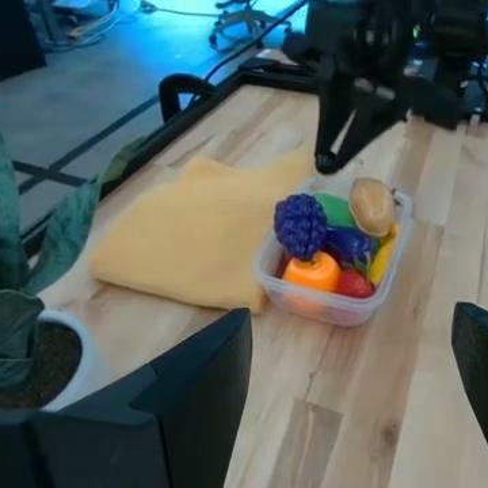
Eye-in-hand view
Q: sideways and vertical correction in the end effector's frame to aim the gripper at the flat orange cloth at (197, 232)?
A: left by 12.8 centimetres, down by 8.4 centimetres
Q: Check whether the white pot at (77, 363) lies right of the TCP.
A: no
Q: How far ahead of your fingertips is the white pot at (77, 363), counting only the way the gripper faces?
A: 14.7 centimetres
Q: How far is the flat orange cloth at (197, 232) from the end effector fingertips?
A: 37.1 centimetres
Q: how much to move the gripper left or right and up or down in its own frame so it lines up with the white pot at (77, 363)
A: left by 16.3 centimetres, down by 11.4 centimetres
